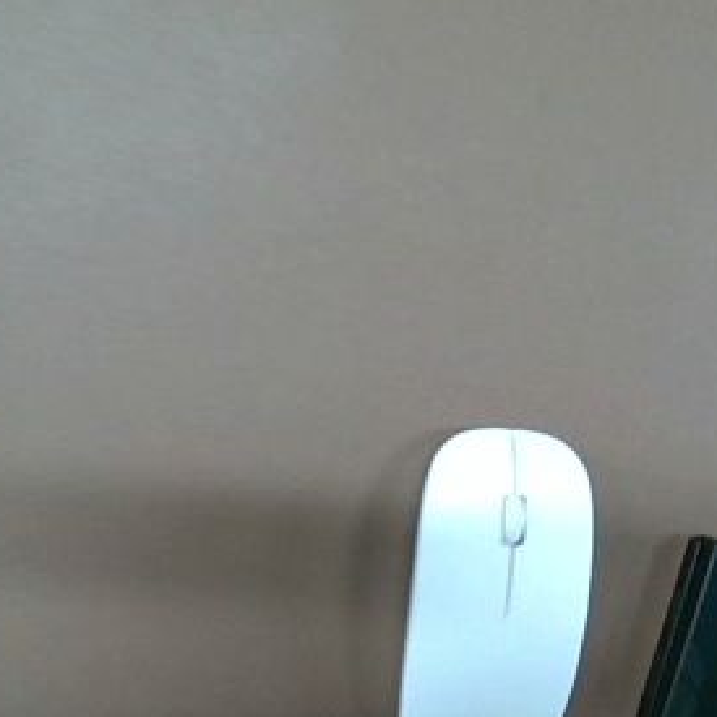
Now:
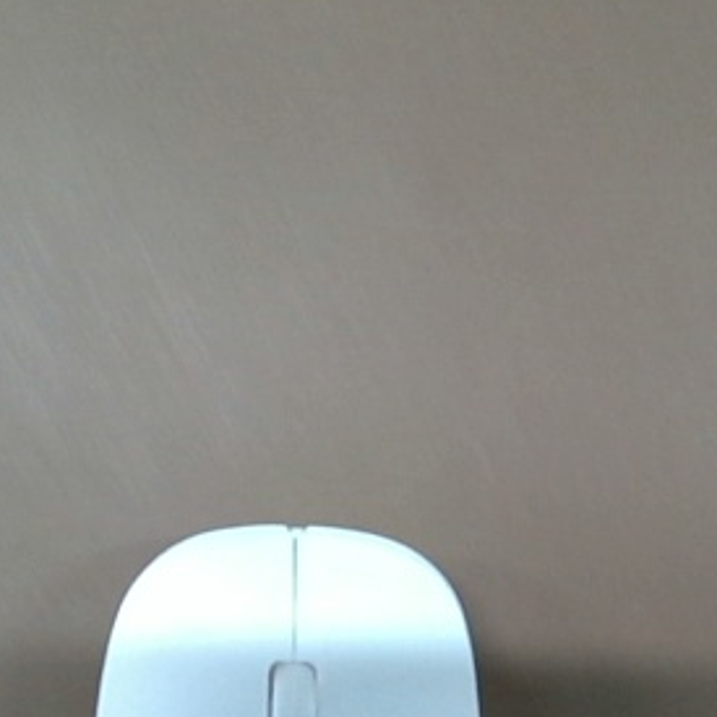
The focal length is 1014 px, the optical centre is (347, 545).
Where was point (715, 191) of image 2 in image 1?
[691, 97]
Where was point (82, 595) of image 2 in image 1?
[323, 309]
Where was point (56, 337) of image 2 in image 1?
[318, 155]
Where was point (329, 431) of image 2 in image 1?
[466, 224]
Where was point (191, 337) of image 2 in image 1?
[394, 161]
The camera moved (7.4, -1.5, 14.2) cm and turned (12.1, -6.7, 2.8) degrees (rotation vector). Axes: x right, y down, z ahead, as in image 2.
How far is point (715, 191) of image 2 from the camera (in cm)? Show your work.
In image 1: (691, 97)
Lens distortion: small
Without the rotation = (691, 97) rotated by (-12.1, 6.7, -2.8) degrees = (783, 302)
Parallax in y = 302 - 191 = 111 px
Pixels from centre = 302 - 545 = -243 px
Depth = (focal length * move down - pixels from centre * move ahead) / parallax = (1014 * (-1.5) - (-243) * 14.2) / 111 = (-1521 - (-3450.6)) / 111 = 1929.6 / 111 = 17.4 cm
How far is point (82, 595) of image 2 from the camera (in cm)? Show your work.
In image 1: (323, 309)
Lens distortion: small
Without the rotation = (323, 309) rotated by (-12.1, 6.7, -2.8) degrees = (435, 526)
Parallax in x = 435 - 82 = 353 px
Pixels from centre = 435 - 347 = 88 px
Depth = (focal length * move right - pixels from centre * move ahead) / parallax = (1014 * 7.4 - 88 * 14.2) / 353 = (7503.6 - 1249.6) / 353 = 6254 / 353 = 17.7 cm
